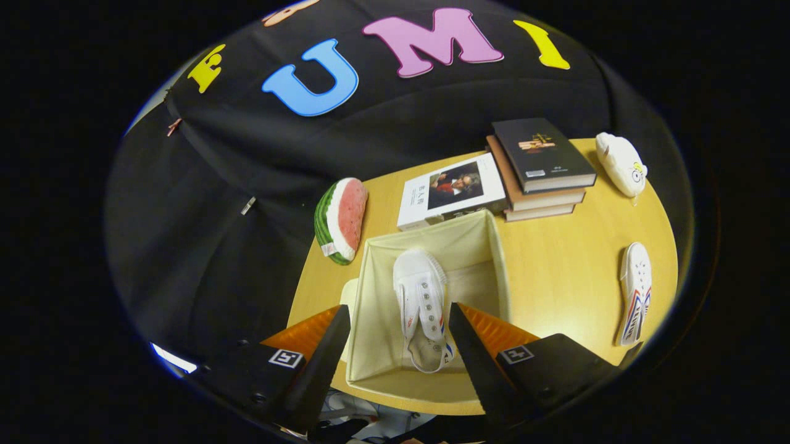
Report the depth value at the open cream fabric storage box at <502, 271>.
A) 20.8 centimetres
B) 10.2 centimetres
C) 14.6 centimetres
A) 20.8 centimetres
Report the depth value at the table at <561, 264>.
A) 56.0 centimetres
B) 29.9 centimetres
B) 29.9 centimetres
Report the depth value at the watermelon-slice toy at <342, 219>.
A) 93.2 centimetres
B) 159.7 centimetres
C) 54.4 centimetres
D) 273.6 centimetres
C) 54.4 centimetres
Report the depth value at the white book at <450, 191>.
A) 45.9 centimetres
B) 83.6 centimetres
A) 45.9 centimetres
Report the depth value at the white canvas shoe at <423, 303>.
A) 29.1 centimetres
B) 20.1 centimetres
A) 29.1 centimetres
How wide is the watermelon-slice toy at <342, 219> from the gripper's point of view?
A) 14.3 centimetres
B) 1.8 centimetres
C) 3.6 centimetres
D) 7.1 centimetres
A) 14.3 centimetres
